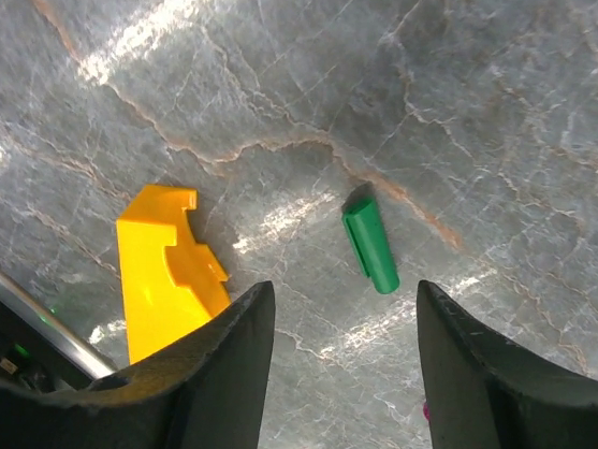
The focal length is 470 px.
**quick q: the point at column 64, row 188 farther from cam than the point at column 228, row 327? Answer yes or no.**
Yes

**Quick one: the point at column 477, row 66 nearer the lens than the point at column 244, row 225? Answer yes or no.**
Yes

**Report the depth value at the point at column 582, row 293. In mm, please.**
The camera is separated from the point at column 582, row 293 by 199 mm.

